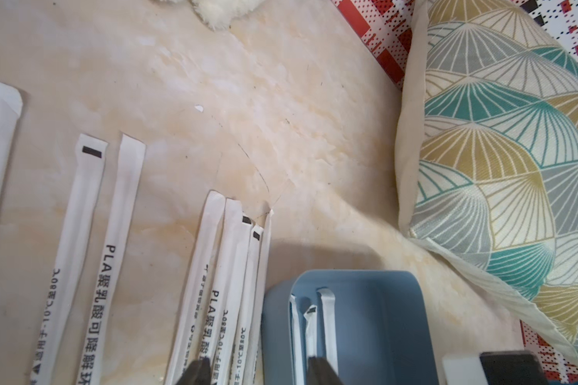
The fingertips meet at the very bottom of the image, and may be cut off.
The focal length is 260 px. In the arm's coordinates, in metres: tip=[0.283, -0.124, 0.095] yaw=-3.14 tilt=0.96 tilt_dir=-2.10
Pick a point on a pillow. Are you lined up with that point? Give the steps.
Pillow: pixel (511, 166)
Where the gripper would land if lowered vertically: (177, 350)
Offset right in the image ≈ 0.241 m
Offset up in the image ≈ 0.137 m
Image right, in the arm's axes = (cos(yaw), sin(yaw)) = (cos(-3.14), sin(-3.14)) = (-1.000, -0.002)
Image up, in the arm's axes = (-sin(yaw), cos(yaw)) = (0.002, -1.000)
Move = offset right · image right + offset up · image up = 0.241 · (-1.000, -0.002) + 0.137 · (0.002, -1.000) = (-0.241, -0.137) m
New position = tip + move = (0.283, -0.124) + (-0.241, -0.137) = (0.042, -0.261) m
Distance to move = √((-0.241)² + (-0.137)²) = 0.277 m
Lined up (within 0.02 m)? 0.277 ≥ 0.02, so no
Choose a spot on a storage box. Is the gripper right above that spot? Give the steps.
Storage box: pixel (388, 374)
Where the gripper would land if lowered vertically: (177, 350)
Offset right in the image ≈ 0.224 m
Offset up in the image ≈ -0.036 m
Image right, in the arm's axes = (cos(yaw), sin(yaw)) = (cos(-3.14), sin(-3.14)) = (-1.000, -0.002)
Image up, in the arm's axes = (-sin(yaw), cos(yaw)) = (0.002, -1.000)
Move = offset right · image right + offset up · image up = 0.224 · (-1.000, -0.002) + (-0.036) · (0.002, -1.000) = (-0.224, 0.036) m
New position = tip + move = (0.283, -0.124) + (-0.224, 0.036) = (0.059, -0.088) m
Distance to move = √((-0.224)² + 0.036²) = 0.227 m
Lined up (within 0.02 m)? 0.227 ≥ 0.02, so no
